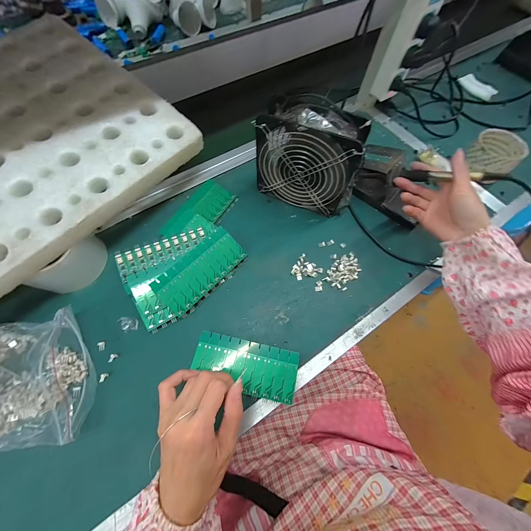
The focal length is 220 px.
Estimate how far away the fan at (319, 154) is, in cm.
35.6
